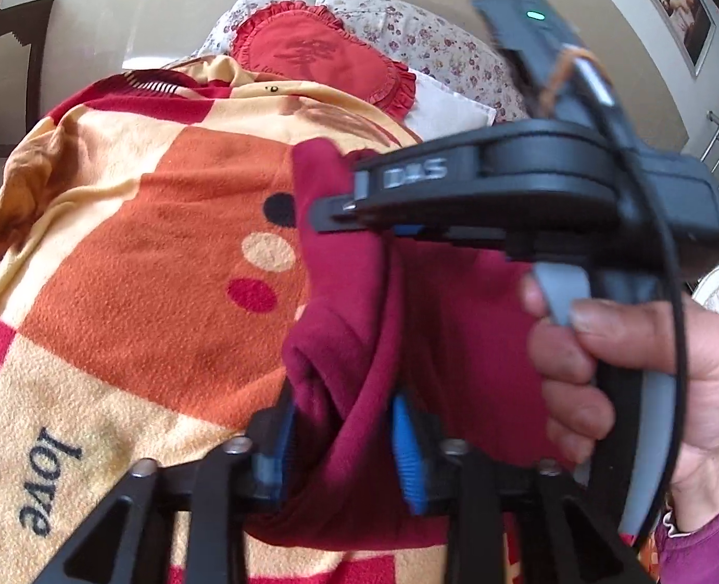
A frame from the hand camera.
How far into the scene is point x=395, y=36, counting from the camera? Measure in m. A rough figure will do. 0.65 metres
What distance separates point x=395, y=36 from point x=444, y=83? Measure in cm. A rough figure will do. 19 centimetres
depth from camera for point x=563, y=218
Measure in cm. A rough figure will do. 7 centimetres
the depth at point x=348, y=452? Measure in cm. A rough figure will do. 9 centimetres
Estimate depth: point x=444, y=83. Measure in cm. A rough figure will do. 74 centimetres
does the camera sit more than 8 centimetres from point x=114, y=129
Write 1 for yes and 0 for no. 1
